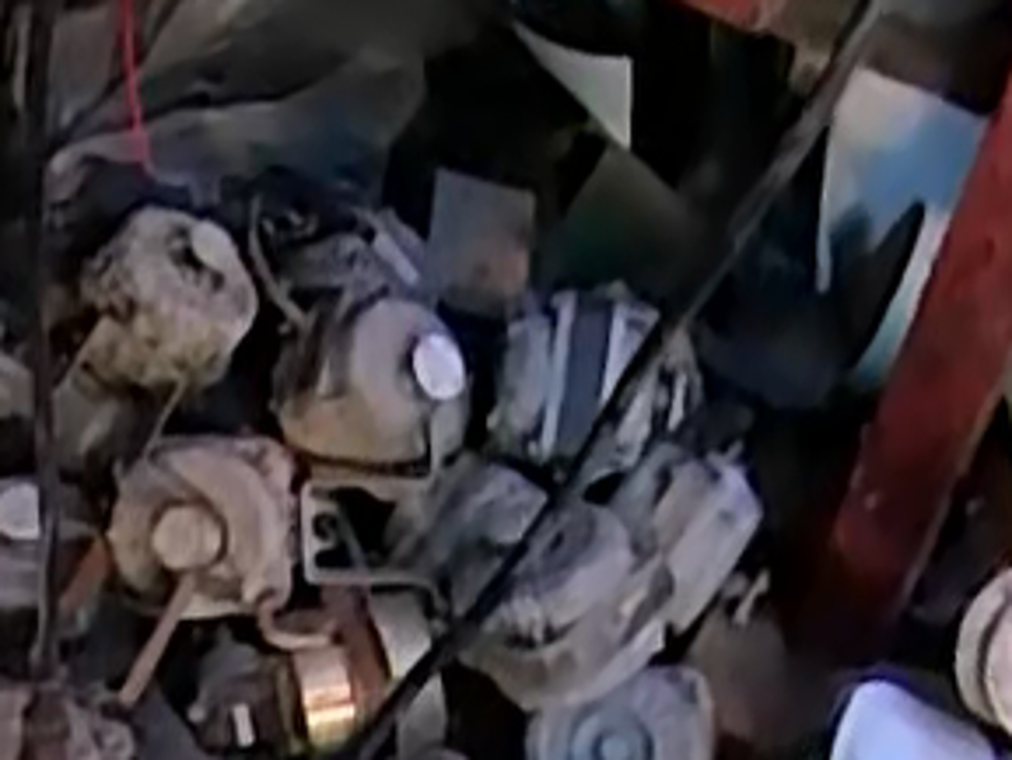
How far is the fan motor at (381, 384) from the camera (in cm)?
101.3
